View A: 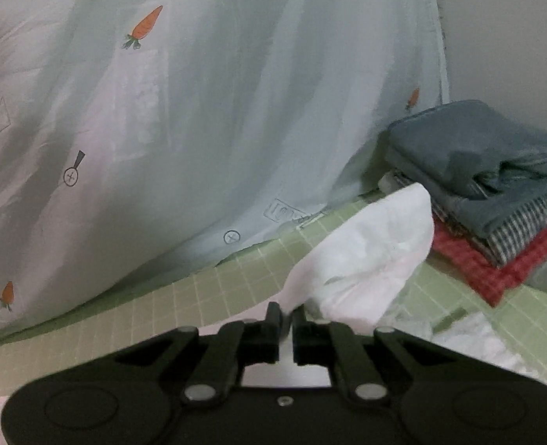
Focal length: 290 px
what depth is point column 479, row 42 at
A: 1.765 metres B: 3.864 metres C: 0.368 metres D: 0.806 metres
C
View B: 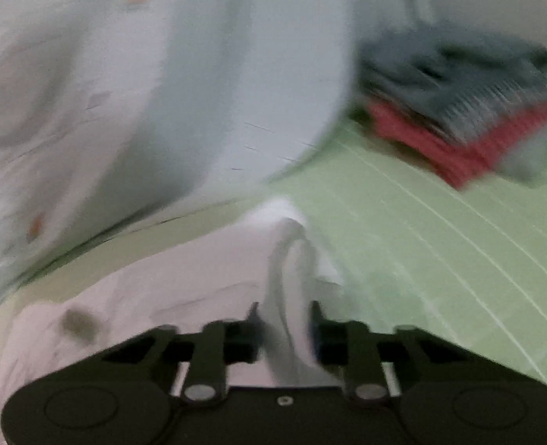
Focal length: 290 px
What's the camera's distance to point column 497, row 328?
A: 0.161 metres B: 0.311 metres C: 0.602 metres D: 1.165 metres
A
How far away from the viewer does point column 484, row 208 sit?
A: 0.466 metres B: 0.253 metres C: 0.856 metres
B
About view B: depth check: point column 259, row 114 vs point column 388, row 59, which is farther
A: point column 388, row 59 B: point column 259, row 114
B
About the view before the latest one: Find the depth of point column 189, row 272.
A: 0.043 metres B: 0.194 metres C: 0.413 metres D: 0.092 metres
C
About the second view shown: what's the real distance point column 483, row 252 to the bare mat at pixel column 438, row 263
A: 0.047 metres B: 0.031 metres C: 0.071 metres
A
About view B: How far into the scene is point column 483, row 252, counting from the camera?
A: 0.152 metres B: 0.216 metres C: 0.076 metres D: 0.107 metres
B
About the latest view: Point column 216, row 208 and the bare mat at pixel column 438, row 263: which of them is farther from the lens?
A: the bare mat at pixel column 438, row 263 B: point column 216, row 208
B
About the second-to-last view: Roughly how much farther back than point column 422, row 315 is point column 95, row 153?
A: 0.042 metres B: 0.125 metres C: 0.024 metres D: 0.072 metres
A
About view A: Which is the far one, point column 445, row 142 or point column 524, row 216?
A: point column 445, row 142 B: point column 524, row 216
A
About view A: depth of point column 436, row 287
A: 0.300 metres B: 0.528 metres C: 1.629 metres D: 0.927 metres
A
